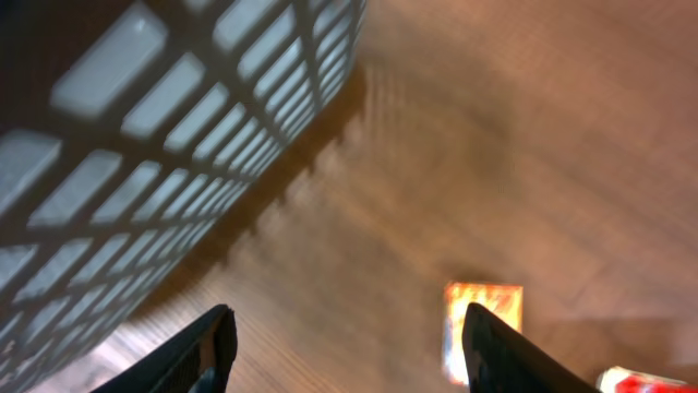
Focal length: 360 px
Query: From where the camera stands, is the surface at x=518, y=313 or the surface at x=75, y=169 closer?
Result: the surface at x=75, y=169
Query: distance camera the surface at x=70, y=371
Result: approx. 30.8 cm
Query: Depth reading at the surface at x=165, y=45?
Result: approx. 10.7 cm
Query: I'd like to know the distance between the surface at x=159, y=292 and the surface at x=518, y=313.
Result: approx. 30.1 cm
